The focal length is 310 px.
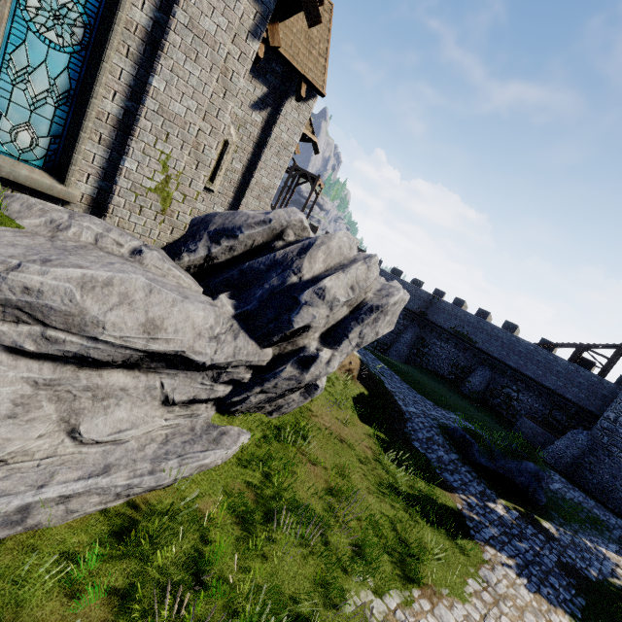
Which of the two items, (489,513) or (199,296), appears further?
(489,513)

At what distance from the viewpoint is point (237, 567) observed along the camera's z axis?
5.40 meters

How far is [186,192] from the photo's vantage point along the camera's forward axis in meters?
6.71

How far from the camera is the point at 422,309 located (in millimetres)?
34375

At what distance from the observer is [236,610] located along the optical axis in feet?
16.0

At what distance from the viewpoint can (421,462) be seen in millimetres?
12469

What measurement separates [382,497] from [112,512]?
7290 mm

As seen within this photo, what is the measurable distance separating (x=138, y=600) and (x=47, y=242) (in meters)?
5.28

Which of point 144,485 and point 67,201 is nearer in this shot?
point 144,485

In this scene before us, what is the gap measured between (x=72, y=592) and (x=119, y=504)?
116 cm

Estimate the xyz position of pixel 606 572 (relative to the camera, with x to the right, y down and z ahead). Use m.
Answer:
(10.82, 9.57, 11.37)

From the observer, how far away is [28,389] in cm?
412

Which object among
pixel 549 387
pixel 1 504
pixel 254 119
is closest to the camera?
pixel 1 504

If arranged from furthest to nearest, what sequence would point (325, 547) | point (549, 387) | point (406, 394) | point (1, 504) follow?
point (549, 387)
point (406, 394)
point (325, 547)
point (1, 504)

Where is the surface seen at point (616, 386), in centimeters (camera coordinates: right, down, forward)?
(2191, 540, 2230)

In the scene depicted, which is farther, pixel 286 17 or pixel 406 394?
pixel 406 394

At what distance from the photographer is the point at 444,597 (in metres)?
7.26

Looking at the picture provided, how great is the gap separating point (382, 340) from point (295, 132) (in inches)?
1134

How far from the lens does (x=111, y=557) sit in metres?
4.55

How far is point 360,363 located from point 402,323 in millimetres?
21645

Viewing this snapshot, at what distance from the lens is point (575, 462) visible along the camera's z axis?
20438 mm

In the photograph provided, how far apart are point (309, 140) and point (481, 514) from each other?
14761mm

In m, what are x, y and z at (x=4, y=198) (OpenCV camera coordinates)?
(-4.90, -1.79, 4.97)
